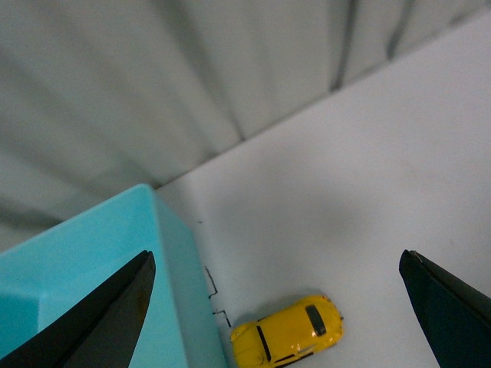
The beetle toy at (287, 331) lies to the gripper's right.
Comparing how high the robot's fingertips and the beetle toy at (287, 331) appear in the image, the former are higher.
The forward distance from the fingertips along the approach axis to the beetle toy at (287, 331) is 8.7 centimeters.
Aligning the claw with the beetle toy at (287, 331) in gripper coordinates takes 2.7 centimeters right and 16.7 centimeters down.
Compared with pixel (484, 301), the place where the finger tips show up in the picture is higher.
